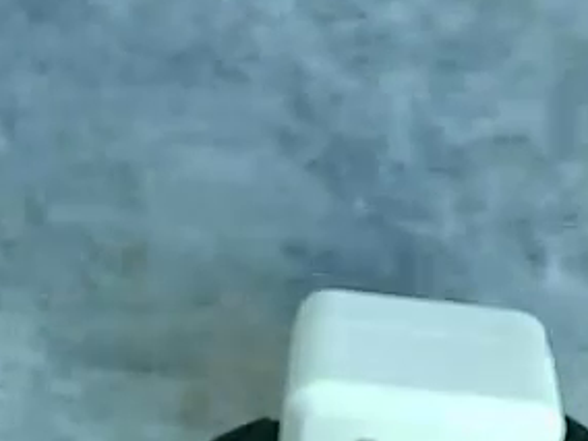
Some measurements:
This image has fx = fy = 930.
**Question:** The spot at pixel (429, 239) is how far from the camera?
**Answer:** 13cm

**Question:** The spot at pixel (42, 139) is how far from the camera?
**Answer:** 13cm

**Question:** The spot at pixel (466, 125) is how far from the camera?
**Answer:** 12cm

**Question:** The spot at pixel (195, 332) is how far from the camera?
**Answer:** 14cm

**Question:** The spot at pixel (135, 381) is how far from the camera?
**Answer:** 14cm

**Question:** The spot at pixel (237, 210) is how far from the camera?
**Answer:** 13cm

